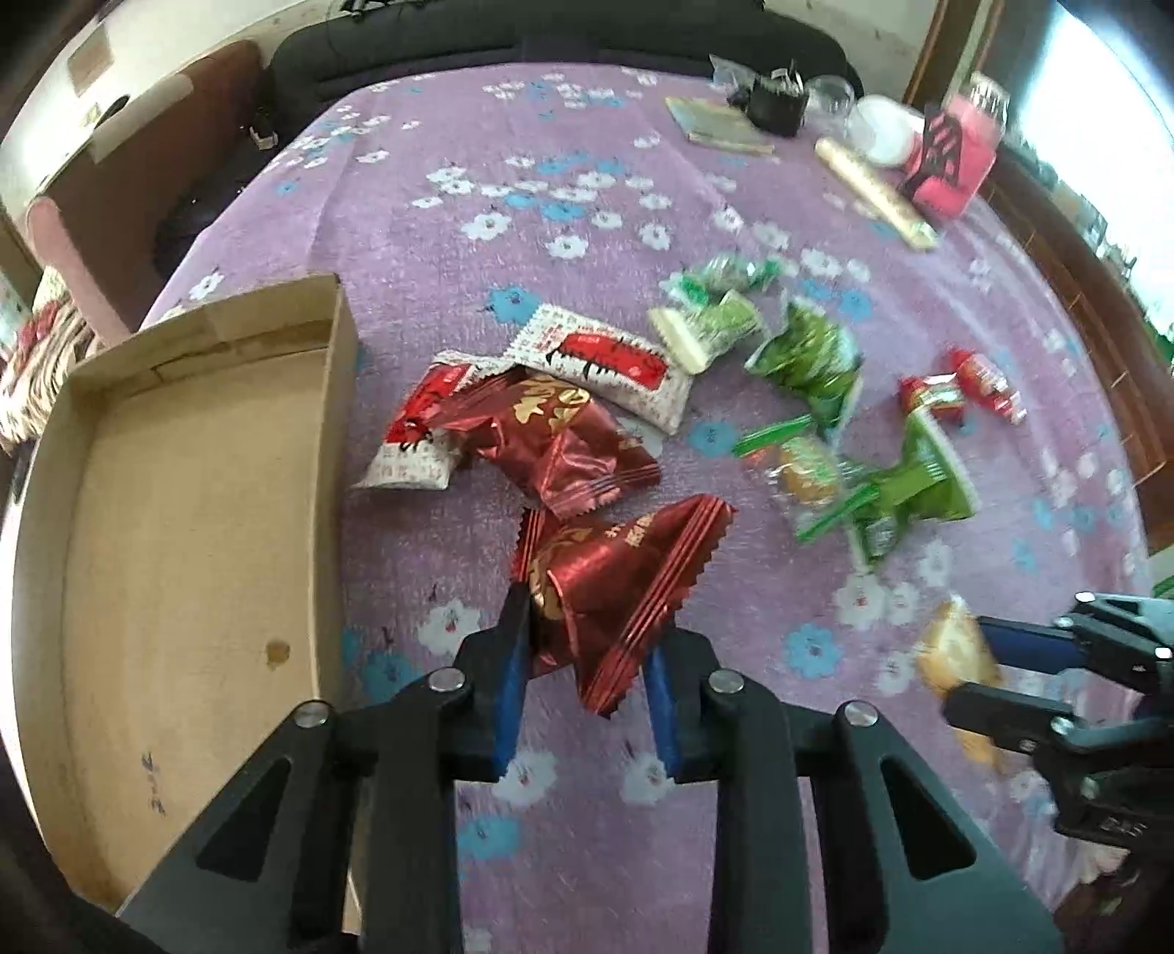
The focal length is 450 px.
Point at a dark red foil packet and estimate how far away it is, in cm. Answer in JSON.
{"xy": [548, 435], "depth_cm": 13.5}
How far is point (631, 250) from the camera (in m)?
0.209
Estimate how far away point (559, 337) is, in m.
0.170
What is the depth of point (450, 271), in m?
0.200
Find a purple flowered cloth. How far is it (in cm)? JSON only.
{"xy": [462, 200], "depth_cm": 22.6}
